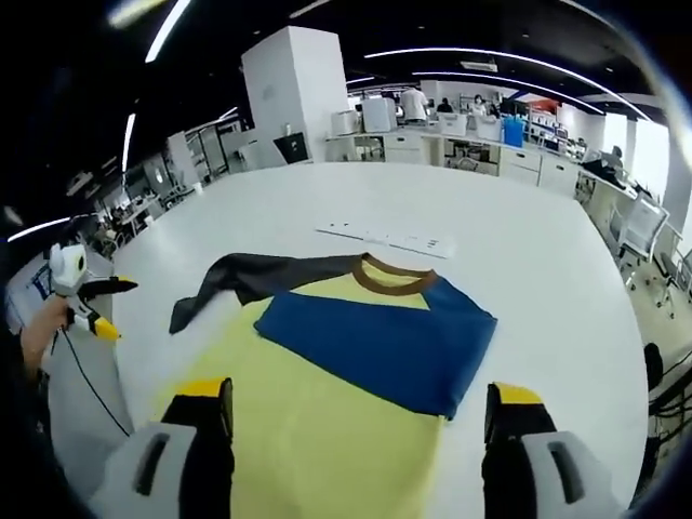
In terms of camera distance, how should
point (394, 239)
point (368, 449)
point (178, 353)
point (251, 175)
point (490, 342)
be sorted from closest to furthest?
point (368, 449)
point (490, 342)
point (178, 353)
point (394, 239)
point (251, 175)

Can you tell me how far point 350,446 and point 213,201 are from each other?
1234 millimetres

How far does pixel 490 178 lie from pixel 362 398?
83.8cm

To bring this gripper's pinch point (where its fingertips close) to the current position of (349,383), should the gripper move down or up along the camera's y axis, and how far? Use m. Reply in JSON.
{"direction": "down", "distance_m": 0.063}

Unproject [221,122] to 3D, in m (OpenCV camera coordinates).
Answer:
(-3.844, -4.399, 4.492)

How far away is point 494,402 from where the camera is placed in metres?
0.077

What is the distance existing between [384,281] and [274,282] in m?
0.190

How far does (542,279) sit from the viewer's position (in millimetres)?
301

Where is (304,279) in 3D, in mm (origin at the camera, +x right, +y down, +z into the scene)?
(-88, 4, 378)

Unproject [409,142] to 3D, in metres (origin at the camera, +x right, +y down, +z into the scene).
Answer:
(0.509, -1.307, 1.879)

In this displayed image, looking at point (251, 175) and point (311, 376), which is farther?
point (251, 175)

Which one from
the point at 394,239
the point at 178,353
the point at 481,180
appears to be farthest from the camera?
the point at 481,180

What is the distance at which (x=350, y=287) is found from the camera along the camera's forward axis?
1.146 feet

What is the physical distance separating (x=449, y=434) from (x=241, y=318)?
32.8 centimetres

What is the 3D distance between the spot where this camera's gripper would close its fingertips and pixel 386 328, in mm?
157

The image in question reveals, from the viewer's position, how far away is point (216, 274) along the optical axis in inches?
15.04

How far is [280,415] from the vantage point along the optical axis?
0.210 metres

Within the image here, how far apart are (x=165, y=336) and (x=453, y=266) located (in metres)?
0.549

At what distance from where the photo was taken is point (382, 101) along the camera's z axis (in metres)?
1.726

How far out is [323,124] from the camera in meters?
2.362

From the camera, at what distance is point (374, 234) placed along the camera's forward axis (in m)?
0.465

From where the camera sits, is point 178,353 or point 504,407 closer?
point 504,407

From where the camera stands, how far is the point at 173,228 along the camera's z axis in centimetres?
82.2

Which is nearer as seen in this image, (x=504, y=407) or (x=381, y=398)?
(x=504, y=407)

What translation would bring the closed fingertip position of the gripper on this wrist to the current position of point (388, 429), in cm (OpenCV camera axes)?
(2.1, 9.7, 6.1)

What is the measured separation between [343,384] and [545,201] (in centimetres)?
79.6

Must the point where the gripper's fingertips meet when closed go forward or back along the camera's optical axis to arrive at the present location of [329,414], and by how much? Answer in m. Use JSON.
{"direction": "forward", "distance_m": 0.081}
